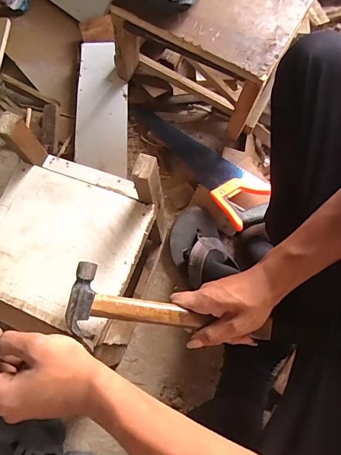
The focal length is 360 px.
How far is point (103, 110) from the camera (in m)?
0.837
